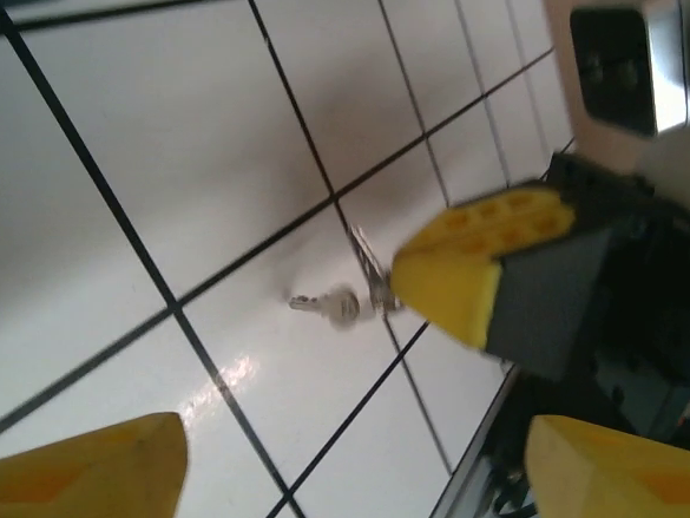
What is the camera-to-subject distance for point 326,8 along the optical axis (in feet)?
0.797

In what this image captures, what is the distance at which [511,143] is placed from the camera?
1.320 feet

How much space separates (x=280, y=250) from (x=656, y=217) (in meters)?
0.143

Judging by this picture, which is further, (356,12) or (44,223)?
(356,12)

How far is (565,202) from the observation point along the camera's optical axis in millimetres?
159

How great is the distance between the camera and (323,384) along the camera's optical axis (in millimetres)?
225

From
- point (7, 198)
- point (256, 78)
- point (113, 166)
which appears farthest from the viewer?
point (256, 78)

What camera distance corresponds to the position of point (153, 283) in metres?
0.168

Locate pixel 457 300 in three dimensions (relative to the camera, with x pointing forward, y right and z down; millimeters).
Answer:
(152, 37, 14)

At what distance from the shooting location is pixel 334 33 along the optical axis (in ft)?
0.808

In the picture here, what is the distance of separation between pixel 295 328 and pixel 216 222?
0.061 m

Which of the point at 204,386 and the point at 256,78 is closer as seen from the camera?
the point at 204,386

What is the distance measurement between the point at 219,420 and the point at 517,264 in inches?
4.98

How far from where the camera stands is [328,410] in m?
0.225

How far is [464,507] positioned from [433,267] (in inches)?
9.07

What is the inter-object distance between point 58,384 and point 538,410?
0.339 m

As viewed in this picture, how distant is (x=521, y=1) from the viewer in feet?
1.443

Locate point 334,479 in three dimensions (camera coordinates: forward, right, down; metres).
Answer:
(0.226, -0.005, 0.108)

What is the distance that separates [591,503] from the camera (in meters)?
0.069

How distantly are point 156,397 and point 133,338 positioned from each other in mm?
23

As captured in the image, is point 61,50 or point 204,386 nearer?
point 61,50

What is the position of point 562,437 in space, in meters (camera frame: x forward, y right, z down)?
(0.079, 0.037, 0.031)

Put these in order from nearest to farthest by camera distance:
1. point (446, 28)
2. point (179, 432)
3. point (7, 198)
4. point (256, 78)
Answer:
1. point (179, 432)
2. point (7, 198)
3. point (256, 78)
4. point (446, 28)
